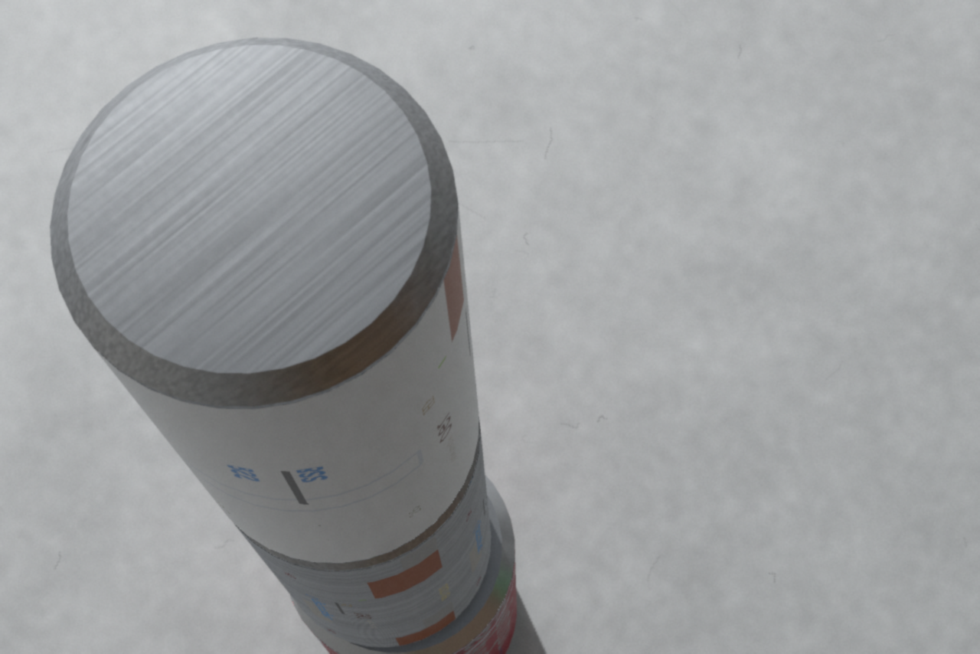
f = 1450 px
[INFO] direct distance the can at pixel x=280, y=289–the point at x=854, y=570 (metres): 0.392
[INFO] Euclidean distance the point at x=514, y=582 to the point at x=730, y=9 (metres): 0.304
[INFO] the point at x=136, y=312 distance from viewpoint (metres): 0.224
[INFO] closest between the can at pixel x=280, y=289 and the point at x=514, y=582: can at pixel x=280, y=289
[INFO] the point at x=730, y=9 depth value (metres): 0.655
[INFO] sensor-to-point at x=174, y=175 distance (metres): 0.233
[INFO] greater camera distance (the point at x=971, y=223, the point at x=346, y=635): point at x=971, y=223
